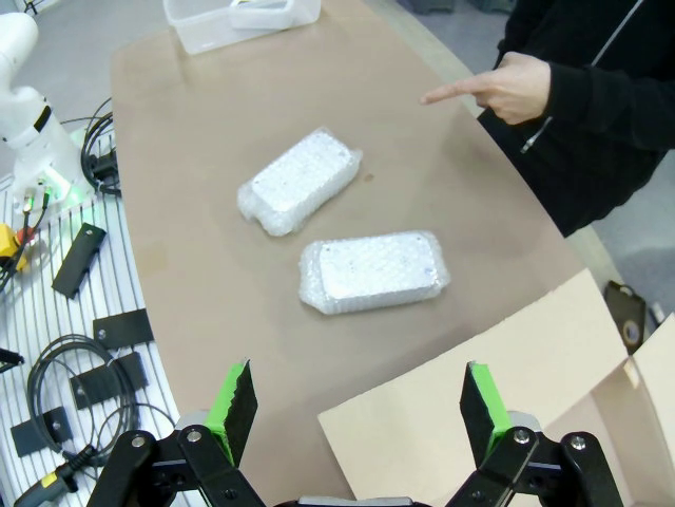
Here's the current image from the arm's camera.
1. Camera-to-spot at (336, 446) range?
30.3 cm
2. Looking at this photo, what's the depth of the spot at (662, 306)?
145.8 cm
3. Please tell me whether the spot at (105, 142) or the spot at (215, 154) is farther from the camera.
the spot at (105, 142)
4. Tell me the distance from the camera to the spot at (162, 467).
9.4 cm
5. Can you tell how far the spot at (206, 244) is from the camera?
50.0 cm
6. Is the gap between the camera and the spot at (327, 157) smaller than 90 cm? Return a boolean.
true
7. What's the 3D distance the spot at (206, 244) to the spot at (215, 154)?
15.7 cm
